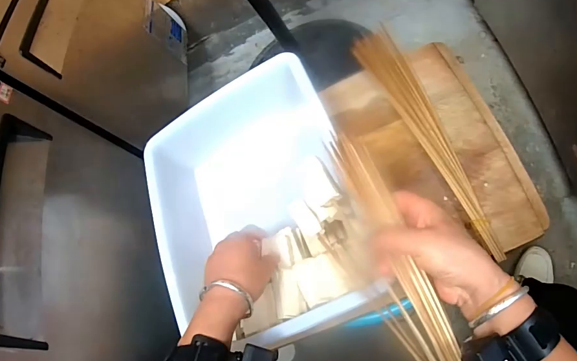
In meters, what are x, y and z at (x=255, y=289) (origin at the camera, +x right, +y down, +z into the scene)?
(-0.035, 0.112, 0.403)

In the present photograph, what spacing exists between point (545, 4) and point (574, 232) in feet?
1.631

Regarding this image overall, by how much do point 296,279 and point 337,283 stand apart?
0.049m

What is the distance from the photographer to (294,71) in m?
0.529

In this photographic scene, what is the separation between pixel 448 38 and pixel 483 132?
2.103 feet

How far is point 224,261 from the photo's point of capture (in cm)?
42.7

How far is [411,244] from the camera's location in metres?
0.320

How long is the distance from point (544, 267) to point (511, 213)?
349 millimetres

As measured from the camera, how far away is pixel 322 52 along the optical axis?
1112 millimetres

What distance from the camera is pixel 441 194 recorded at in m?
0.490

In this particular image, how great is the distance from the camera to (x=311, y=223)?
44.1cm

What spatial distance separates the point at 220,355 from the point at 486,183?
378 millimetres

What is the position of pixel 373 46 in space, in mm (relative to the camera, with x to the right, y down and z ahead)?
(126, -214, 593)

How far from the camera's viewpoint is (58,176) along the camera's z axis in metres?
0.541

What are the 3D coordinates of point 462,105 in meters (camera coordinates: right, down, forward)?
(0.240, -0.114, 0.518)

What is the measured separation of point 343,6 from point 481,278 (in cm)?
116.6

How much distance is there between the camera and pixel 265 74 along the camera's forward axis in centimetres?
54.3

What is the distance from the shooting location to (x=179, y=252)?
0.545m
